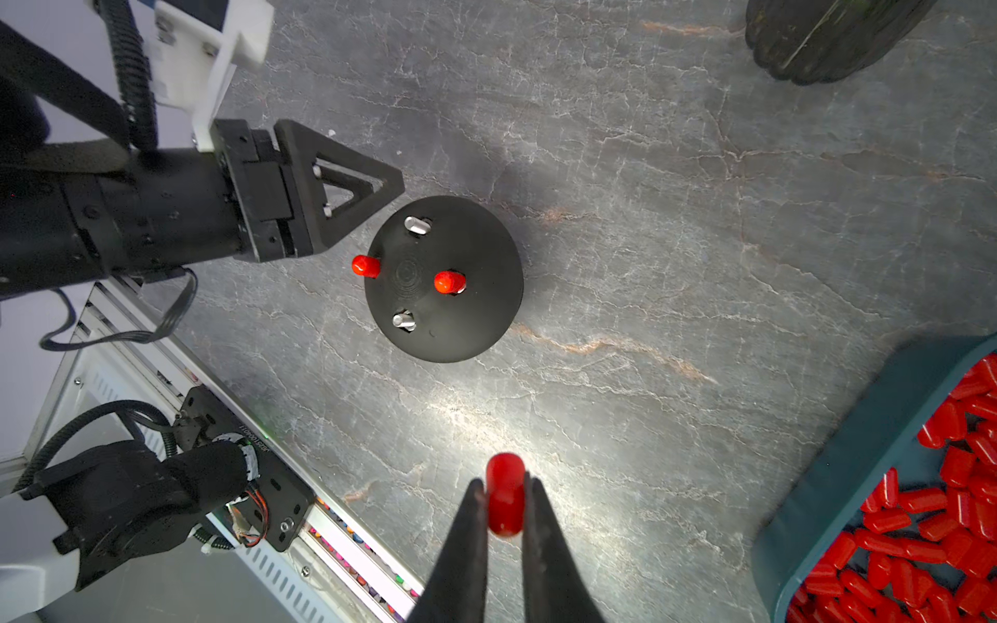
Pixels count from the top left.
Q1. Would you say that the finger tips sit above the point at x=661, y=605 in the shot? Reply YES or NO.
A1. YES.

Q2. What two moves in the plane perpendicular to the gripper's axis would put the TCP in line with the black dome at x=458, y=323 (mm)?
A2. The in-plane displacement from the gripper axis to the black dome at x=458, y=323 amounts to 29 mm left and 24 mm down.

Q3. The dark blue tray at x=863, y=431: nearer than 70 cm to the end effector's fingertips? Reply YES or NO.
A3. YES

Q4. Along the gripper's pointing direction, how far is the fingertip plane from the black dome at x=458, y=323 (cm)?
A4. About 13.4 cm.

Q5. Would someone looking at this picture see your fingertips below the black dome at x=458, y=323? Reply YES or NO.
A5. YES.

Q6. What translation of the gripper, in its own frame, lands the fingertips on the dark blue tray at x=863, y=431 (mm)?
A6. Shift 236 mm right, 85 mm down and 109 mm forward.

